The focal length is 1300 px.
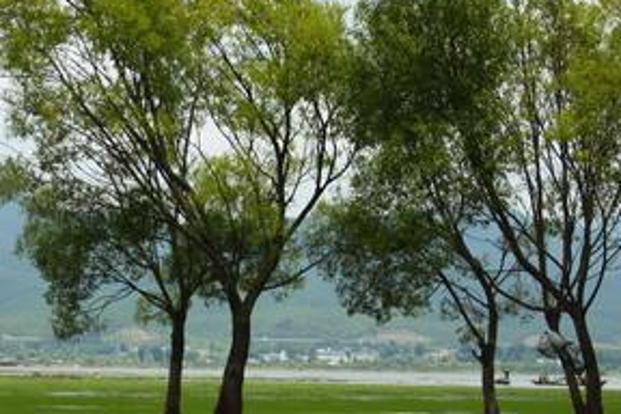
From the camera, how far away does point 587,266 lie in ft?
146

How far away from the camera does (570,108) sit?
4231 centimetres

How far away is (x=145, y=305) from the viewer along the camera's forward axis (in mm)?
57640

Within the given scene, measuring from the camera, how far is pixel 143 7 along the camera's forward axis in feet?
157

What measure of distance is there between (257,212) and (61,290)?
348 inches

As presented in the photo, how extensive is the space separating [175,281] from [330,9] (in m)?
13.4

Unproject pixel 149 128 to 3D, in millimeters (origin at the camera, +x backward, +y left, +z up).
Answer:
(-49312, 6108, 3005)

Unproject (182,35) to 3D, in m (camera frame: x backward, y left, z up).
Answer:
(-49.08, 4.84, 6.47)

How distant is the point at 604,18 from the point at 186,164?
1652 cm

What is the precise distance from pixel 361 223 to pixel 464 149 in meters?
4.70

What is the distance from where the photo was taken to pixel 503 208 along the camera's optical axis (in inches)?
1763

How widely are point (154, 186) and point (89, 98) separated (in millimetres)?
4266

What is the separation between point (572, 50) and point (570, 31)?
67cm

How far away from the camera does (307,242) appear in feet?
165

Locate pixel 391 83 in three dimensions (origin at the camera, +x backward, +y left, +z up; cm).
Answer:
(-4571, -276, 428)

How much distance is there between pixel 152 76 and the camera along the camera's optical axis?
4955cm

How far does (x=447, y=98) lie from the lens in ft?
149

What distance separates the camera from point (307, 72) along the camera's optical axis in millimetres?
48828
